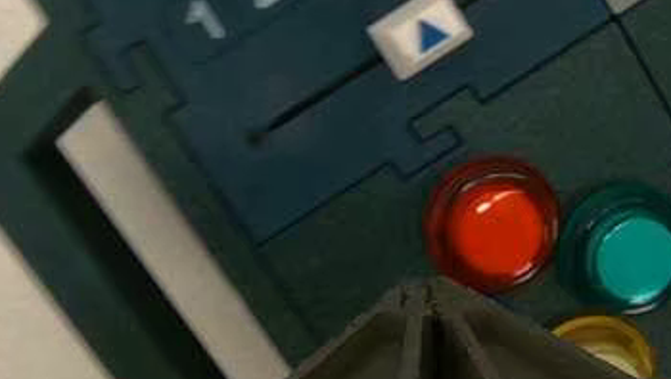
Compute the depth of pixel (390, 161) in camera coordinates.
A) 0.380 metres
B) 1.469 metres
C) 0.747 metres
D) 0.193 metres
D) 0.193 metres
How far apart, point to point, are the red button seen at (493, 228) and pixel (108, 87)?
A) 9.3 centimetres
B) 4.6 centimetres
A) 9.3 centimetres
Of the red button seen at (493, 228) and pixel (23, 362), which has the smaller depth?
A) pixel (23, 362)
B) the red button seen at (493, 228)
B) the red button seen at (493, 228)
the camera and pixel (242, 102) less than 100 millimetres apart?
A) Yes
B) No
B) No
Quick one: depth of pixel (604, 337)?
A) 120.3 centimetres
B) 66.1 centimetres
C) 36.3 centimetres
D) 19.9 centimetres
D) 19.9 centimetres
